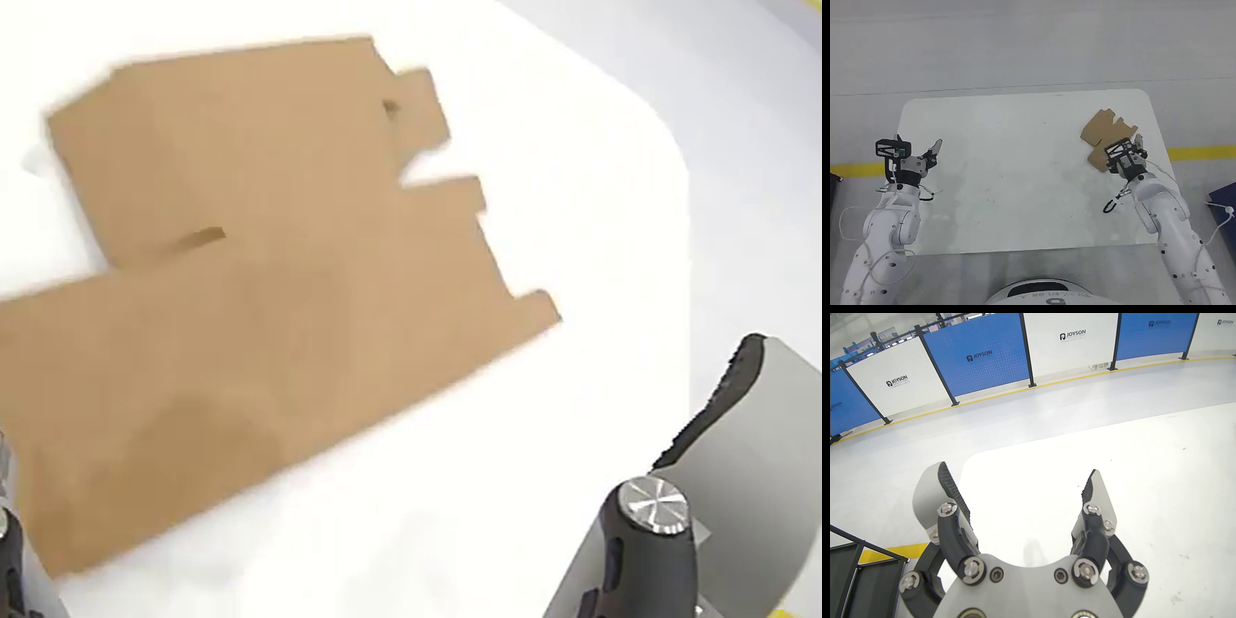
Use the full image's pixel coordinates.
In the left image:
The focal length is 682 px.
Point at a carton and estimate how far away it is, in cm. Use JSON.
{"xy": [242, 286], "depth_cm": 24.0}
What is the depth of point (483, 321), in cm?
28.1
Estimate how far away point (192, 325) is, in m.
0.23
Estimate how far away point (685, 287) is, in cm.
34.2
